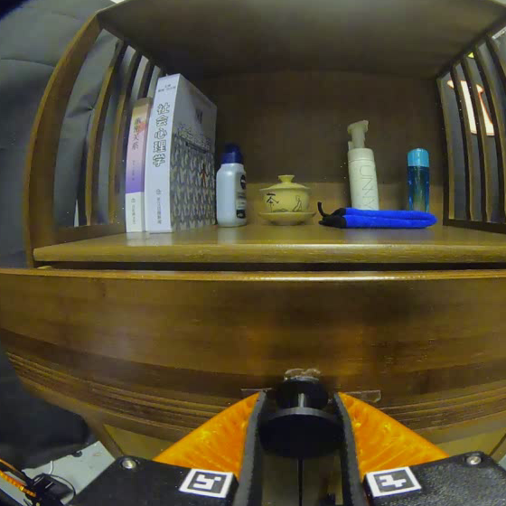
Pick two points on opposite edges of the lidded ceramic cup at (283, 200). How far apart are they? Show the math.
Actual size ~ 6.7 cm
Endpoints: (262, 200), (309, 200)
Size in the image = 309 - 262 = 47 px
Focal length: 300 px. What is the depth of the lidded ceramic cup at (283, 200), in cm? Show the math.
Distance from the camera = focal length * actual size / size in the image = 300 * 6.7 / 47 = 42.8 cm
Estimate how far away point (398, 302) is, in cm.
13.1
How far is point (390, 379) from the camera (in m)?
0.140
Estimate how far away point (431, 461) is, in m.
0.069
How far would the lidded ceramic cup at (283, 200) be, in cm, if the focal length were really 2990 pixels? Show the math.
Distance from the camera = focal length * actual size / size in the image = 2990 * 6.7 / 47 = 426.2 cm
